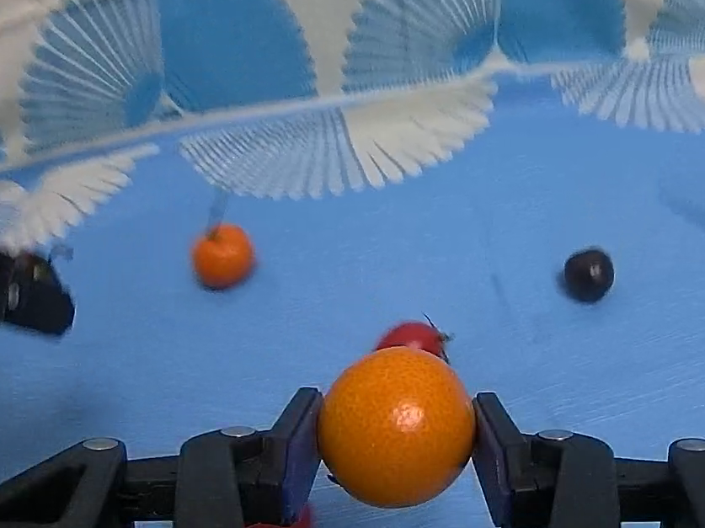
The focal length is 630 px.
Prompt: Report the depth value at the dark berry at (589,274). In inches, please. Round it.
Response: 13 inches.

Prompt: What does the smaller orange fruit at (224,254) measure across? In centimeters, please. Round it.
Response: 4 centimeters.

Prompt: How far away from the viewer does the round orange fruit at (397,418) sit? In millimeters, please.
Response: 120 millimeters.

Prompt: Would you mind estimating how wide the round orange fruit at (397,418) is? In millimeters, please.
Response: 33 millimeters.

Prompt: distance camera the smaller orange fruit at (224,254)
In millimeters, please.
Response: 364 millimeters.

